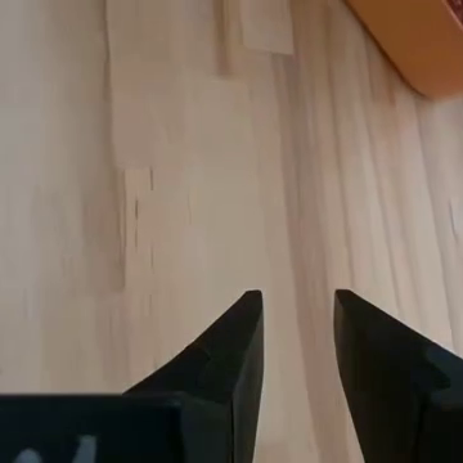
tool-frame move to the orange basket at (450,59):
13.1cm to the right, 6.9cm up, 24.5cm forward
